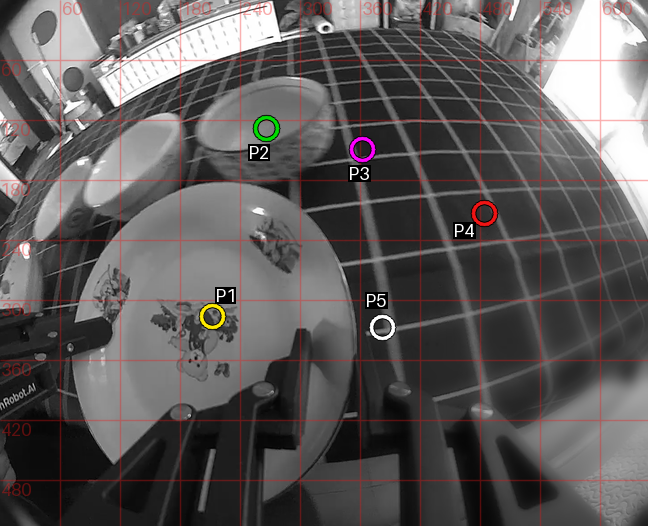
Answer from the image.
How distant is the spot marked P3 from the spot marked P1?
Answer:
roughly 170 millimetres
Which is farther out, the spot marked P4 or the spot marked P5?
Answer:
the spot marked P4
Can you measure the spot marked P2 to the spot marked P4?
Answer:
roughly 180 millimetres
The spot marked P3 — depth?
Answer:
roughly 210 millimetres
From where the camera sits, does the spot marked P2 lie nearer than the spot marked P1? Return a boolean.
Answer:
false
